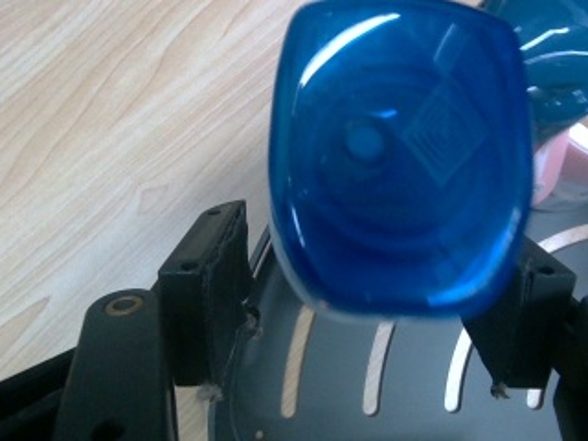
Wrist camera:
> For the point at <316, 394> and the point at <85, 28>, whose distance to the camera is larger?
the point at <85, 28>
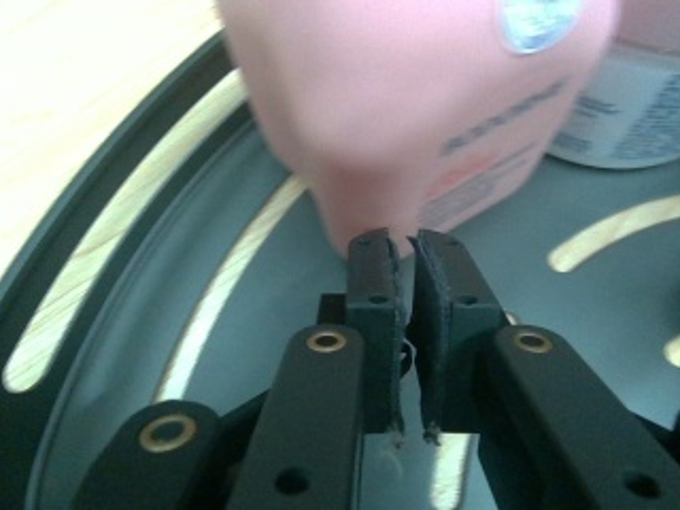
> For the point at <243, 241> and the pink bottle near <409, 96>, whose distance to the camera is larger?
the point at <243, 241>
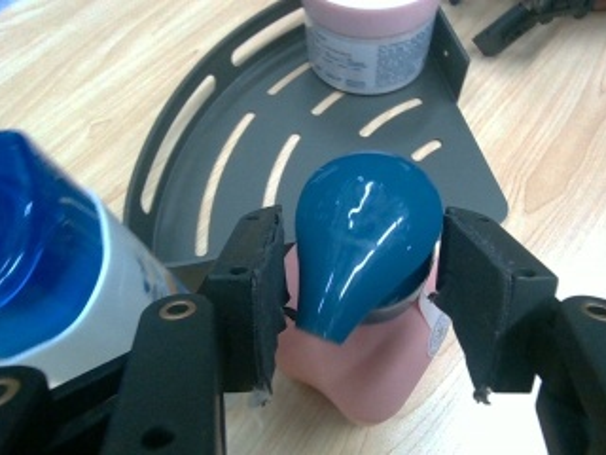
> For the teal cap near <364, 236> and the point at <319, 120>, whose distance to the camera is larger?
the point at <319, 120>
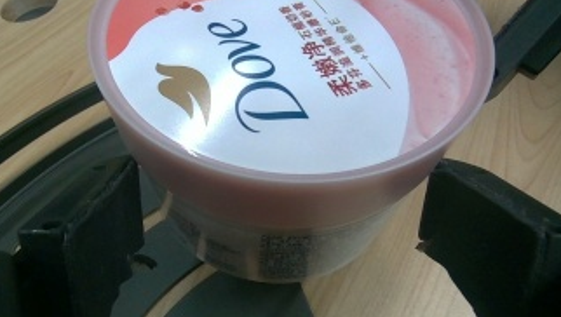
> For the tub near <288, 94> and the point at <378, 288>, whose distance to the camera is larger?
the point at <378, 288>
